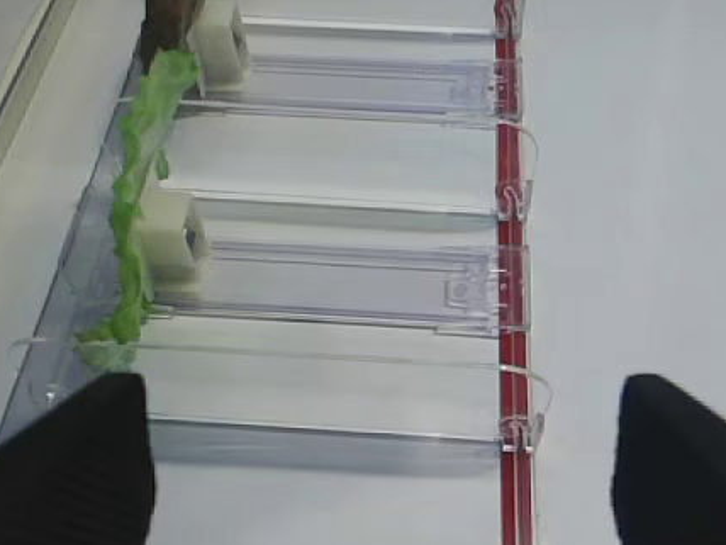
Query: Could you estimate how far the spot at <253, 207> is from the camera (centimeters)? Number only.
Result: 36.1
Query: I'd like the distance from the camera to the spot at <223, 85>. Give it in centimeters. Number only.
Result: 39.3
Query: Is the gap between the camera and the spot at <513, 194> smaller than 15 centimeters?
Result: No
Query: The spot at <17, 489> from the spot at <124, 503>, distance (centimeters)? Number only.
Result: 2.7
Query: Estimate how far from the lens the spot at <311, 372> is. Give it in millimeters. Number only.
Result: 316
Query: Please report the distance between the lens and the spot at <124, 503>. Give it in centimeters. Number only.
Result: 11.1
